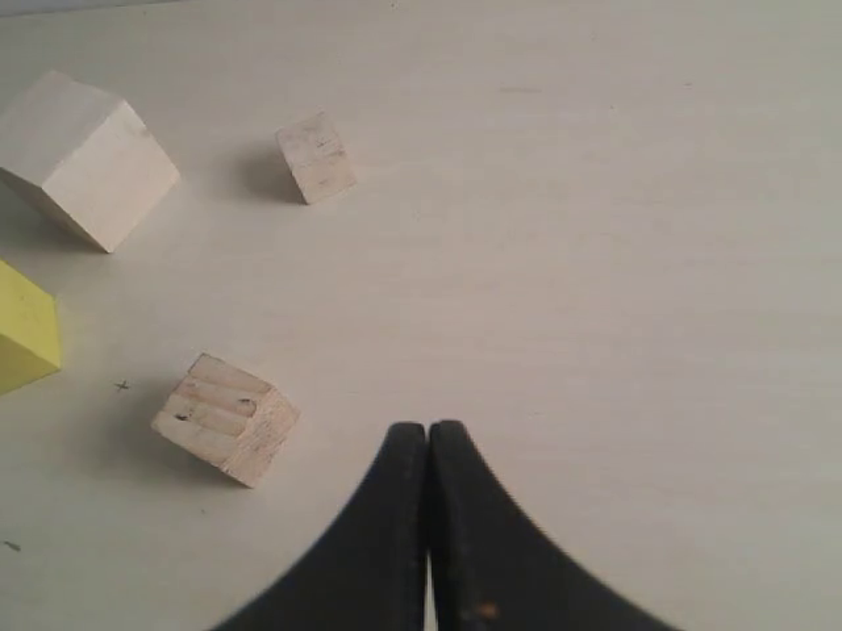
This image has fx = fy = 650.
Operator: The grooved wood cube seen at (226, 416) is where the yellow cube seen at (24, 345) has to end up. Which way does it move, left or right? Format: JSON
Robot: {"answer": "right"}
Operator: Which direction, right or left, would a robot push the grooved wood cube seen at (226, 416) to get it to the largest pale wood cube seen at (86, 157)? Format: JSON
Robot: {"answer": "left"}
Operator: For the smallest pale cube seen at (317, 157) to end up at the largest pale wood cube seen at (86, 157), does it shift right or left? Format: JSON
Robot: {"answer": "left"}
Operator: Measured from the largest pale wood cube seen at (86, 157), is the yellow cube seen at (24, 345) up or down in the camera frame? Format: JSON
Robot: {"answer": "down"}
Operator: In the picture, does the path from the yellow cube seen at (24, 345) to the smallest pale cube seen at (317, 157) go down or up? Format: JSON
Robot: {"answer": "up"}
